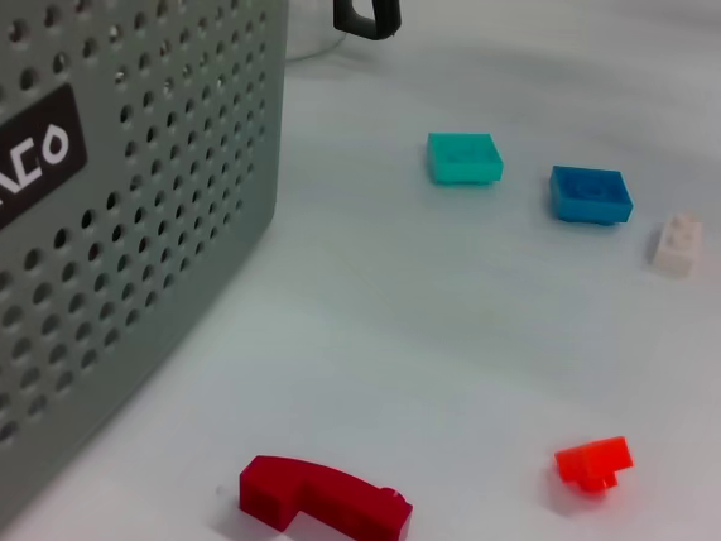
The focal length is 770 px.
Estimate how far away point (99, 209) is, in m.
0.20
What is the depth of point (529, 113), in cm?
44.6
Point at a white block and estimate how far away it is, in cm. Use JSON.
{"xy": [677, 253], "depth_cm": 32.7}
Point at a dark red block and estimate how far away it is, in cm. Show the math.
Location: (279, 487)
Edges: (240, 482), (406, 524)
Size in pixels = sqrt((406 - 240)^2 + (524 - 482)^2) = 171 px
Real size: about 4.8 cm
Depth = focal length * real size / size in pixels = 770 * 4.8 / 171 = 21.6 cm
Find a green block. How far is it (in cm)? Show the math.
Location: (461, 157)
Edges: (428, 158), (500, 158)
Size in pixels = 500 - 428 = 72 px
Real size: about 3.4 cm
Depth = focal length * real size / size in pixels = 770 * 3.4 / 72 = 36.4 cm
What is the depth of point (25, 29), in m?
0.16
